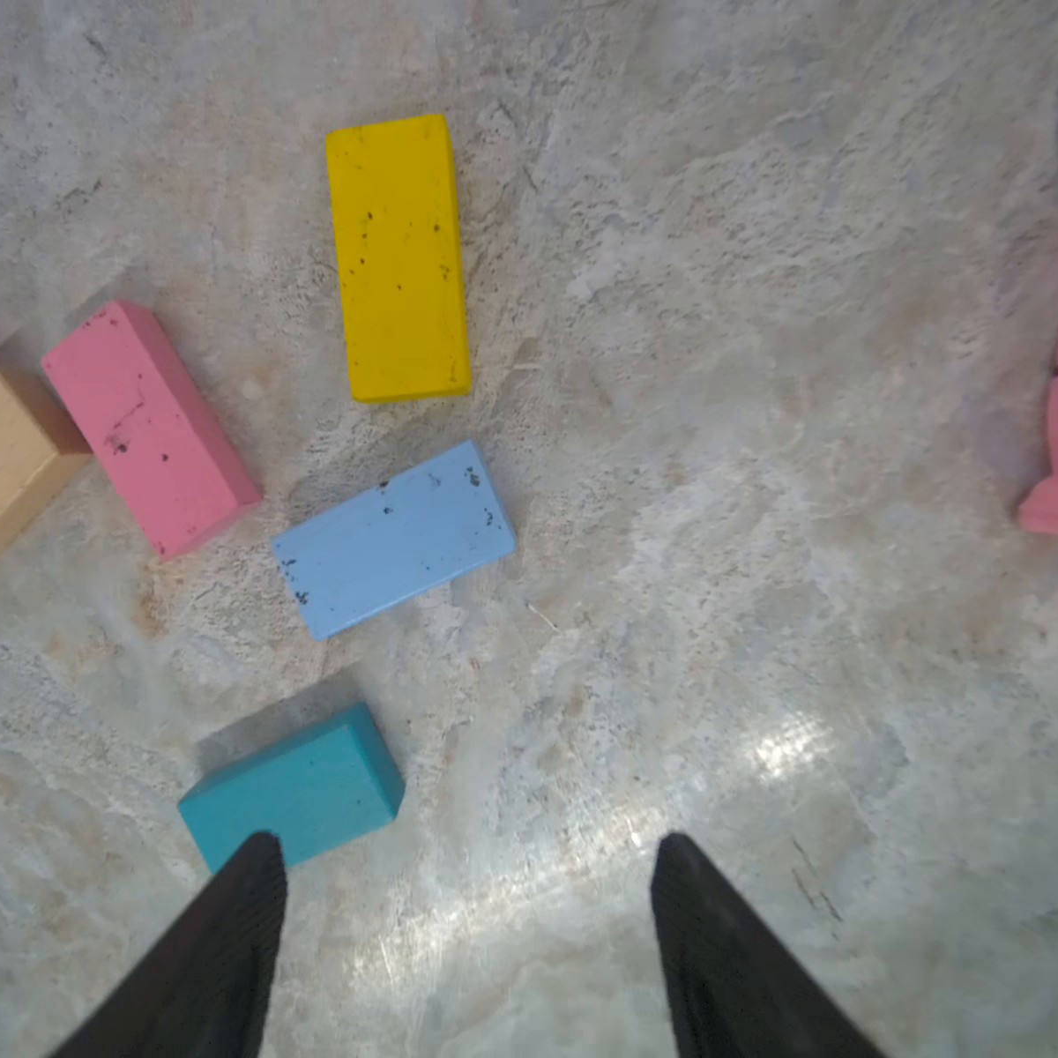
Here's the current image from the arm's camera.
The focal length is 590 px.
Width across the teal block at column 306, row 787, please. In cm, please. Just about 3 centimeters.
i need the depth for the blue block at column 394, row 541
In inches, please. 6 inches, roughly.
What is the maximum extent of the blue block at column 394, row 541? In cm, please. It measures roughly 6 centimeters.
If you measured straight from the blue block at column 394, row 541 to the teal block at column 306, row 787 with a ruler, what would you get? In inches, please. Somewhere around 3 inches.
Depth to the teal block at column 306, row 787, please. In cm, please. Its depth is about 17 centimeters.
